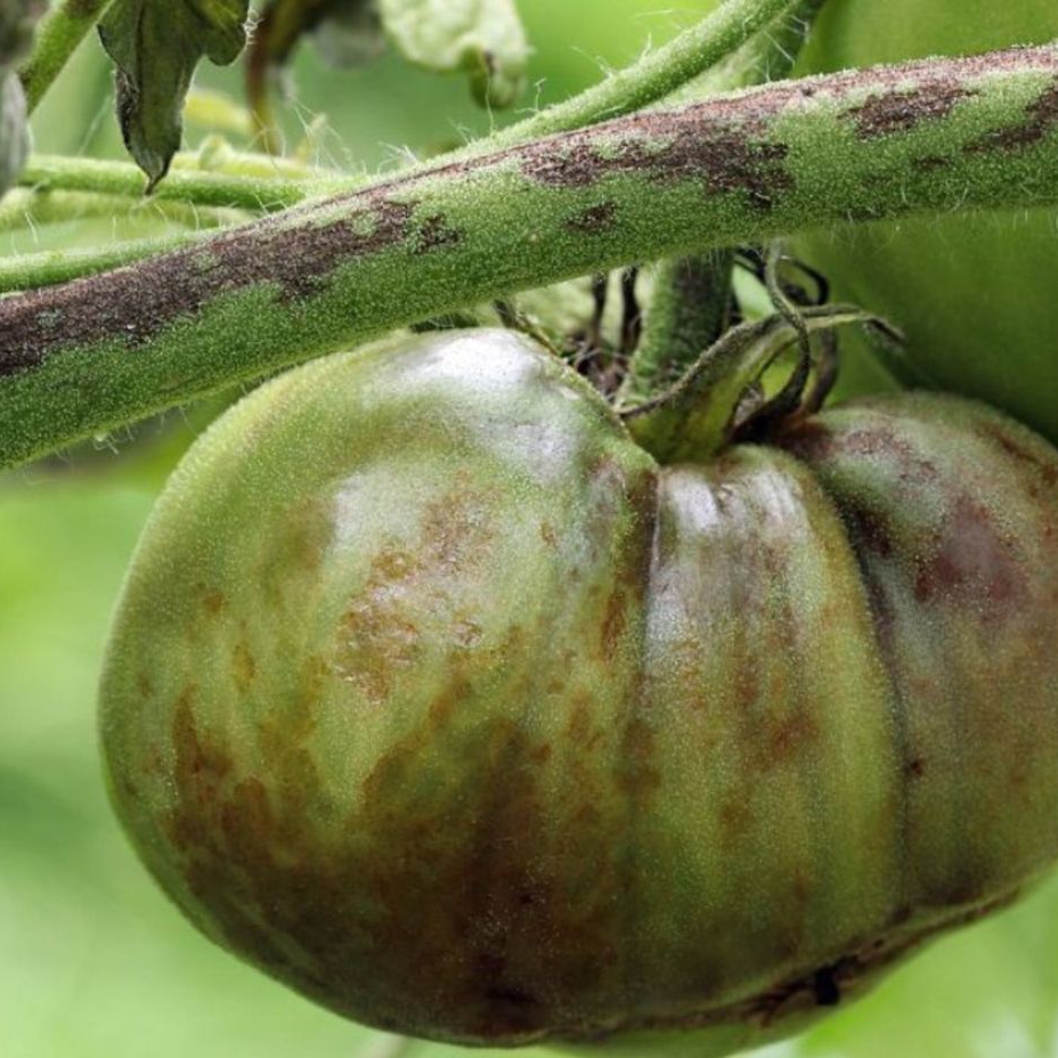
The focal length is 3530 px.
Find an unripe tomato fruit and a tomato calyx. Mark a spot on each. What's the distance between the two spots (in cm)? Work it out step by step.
Unripe tomato fruit: at (612, 694), depth: about 24.9 cm
Tomato calyx: at (739, 389), depth: about 26.8 cm
Gap in the image plane: about 2.4 cm
Depth gap = 26.8 - 24.9 = 1.9 cm
Total distance = sqrt(gap in the image plane^2 + depth gap^2) = sqrt(2.4^2 + 1.9^2) = 3.1 cm
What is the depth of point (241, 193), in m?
0.26
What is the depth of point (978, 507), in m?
0.27
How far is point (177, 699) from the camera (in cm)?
25.7
